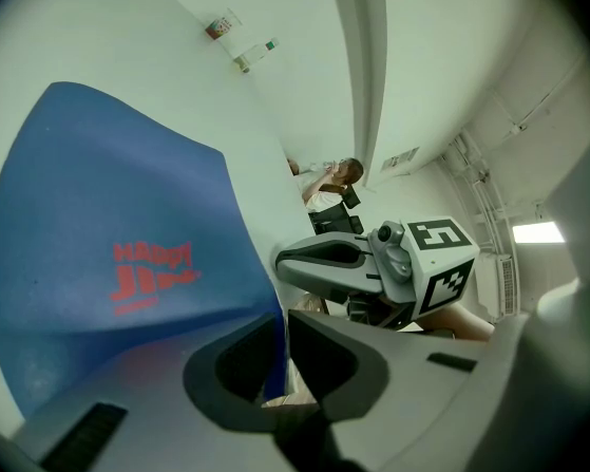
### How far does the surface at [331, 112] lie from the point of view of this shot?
1.044 metres

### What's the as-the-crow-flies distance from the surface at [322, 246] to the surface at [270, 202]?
0.127 metres

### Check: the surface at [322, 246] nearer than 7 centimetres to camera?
No

